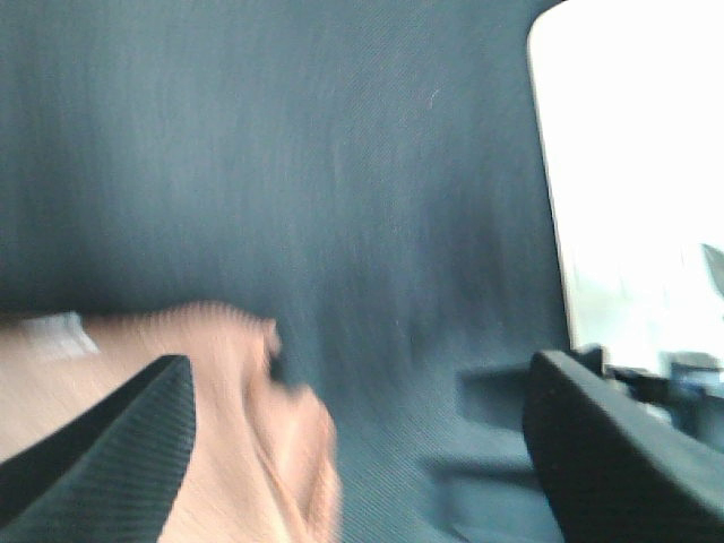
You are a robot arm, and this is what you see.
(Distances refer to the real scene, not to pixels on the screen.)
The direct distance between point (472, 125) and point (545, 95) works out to 89 millimeters.
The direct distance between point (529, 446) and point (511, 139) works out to 323 millimeters.
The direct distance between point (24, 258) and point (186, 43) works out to 114 millimeters.
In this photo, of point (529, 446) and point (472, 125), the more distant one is point (472, 125).
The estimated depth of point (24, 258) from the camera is 202 millimeters.
